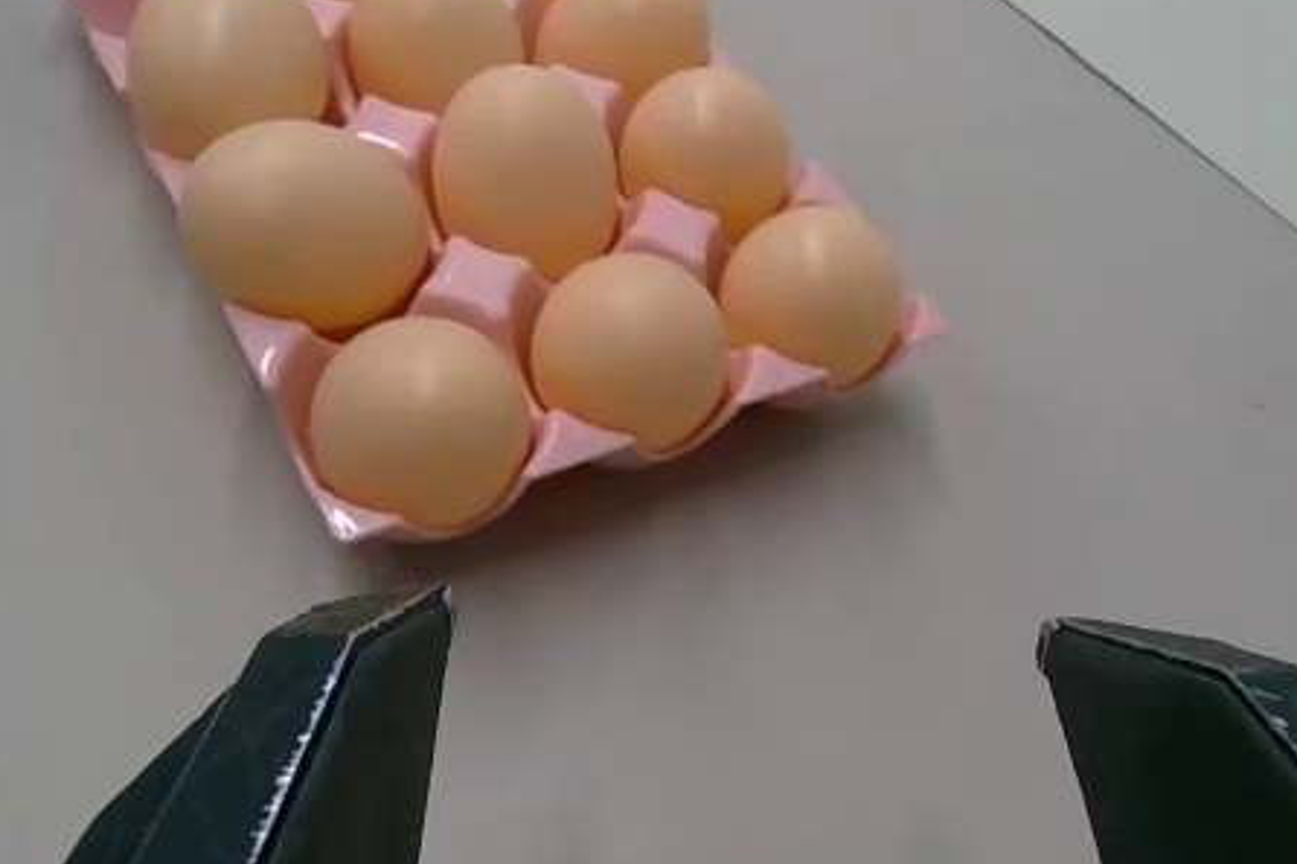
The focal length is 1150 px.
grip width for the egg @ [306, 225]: 4.7 cm
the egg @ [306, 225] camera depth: 21.9 cm
